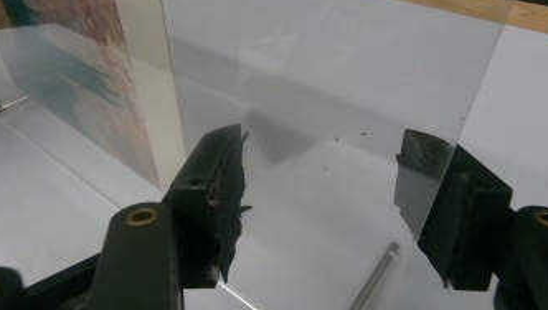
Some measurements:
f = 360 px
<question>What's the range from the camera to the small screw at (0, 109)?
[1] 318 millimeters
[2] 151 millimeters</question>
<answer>[1]</answer>
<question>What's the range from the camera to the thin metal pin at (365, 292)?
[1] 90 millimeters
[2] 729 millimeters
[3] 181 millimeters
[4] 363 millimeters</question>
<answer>[3]</answer>
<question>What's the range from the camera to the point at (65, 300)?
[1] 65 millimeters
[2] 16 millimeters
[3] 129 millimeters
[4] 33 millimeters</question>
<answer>[1]</answer>
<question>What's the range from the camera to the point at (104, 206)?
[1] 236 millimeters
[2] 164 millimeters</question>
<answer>[1]</answer>
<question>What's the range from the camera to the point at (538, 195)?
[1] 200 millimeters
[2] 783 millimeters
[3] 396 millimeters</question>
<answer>[1]</answer>
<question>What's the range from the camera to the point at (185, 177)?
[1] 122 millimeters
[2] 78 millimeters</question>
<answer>[2]</answer>
